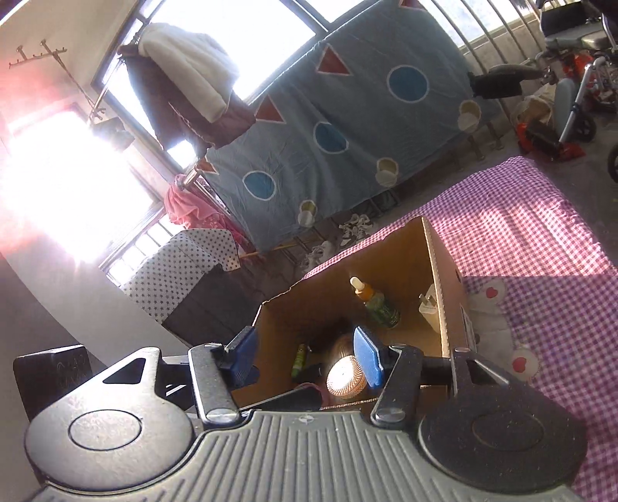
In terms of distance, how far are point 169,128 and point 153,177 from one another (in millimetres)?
1117

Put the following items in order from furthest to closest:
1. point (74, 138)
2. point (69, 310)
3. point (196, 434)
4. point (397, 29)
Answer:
point (74, 138) → point (397, 29) → point (69, 310) → point (196, 434)

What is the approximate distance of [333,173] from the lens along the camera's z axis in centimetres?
151.0

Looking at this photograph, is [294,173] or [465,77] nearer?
[465,77]

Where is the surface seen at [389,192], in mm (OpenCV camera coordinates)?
(464, -400, 1555)

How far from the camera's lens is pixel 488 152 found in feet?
4.11

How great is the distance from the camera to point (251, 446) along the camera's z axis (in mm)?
48

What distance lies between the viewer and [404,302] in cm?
38.2

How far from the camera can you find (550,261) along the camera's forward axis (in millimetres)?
239

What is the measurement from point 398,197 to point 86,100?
2523 millimetres

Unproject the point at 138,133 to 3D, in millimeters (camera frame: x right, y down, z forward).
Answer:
(-1359, -1051, 1871)

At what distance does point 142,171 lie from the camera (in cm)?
187.3

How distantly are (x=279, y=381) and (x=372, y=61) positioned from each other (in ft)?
4.51

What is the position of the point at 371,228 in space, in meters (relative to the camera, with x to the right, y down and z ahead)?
(0.343, -0.188, 1.507)

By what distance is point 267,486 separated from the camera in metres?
0.04

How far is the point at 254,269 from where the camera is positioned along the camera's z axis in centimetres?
193.8

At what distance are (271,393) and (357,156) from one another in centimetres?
131.2

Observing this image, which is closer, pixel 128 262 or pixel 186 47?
pixel 186 47

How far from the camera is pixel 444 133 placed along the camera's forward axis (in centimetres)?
122.6

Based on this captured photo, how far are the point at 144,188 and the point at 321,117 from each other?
4.758 ft

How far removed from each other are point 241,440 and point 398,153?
1525 millimetres

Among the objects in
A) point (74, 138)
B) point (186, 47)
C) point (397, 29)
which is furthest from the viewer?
point (74, 138)

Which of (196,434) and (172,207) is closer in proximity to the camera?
(196,434)
